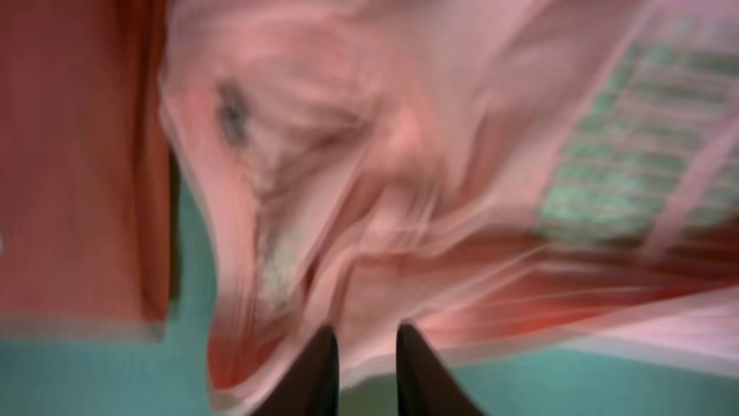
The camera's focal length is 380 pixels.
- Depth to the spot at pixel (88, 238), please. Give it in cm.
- Approximately 17.1 cm.
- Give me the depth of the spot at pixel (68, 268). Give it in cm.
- Estimated at 17.6 cm.
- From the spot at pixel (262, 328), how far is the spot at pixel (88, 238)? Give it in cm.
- Roughly 9.8 cm.
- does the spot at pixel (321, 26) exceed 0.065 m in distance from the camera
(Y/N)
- Y
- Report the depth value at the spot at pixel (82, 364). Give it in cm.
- That's 24.2 cm.
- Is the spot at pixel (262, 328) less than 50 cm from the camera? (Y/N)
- Y
